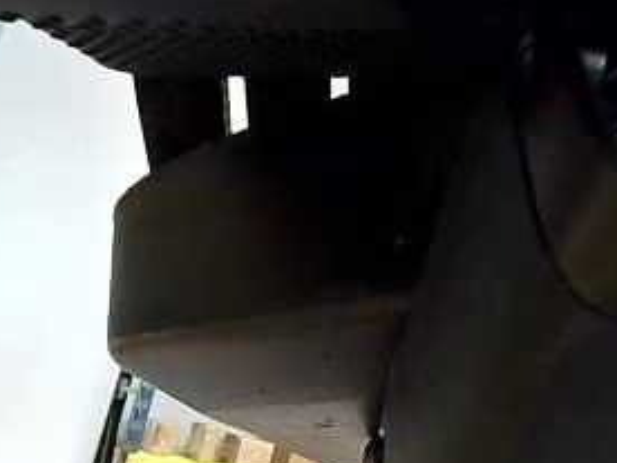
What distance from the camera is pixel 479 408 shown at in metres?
0.078

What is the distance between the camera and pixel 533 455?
2.94 inches

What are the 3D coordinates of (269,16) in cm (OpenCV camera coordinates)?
(-0.4, -2.0, 6.5)

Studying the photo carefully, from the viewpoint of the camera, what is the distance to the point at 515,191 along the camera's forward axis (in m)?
0.067

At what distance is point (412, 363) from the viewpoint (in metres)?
0.088

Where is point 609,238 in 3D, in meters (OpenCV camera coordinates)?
(0.027, 0.001, 0.059)

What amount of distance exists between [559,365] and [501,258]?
0.040 ft

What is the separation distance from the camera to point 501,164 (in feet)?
0.226

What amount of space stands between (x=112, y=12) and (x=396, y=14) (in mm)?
28

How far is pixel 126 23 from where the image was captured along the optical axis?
2.83 inches

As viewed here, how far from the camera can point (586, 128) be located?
0.059 m

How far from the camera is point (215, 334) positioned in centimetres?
10.1

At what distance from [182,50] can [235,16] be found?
1.6cm

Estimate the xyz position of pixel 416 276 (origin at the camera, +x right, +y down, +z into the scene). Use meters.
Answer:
(0.014, 0.006, 0.088)

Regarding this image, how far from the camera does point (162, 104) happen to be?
0.106 metres
